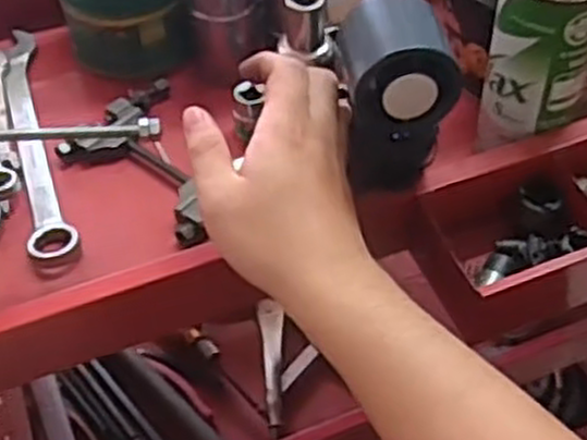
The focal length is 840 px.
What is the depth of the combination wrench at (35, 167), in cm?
62.3
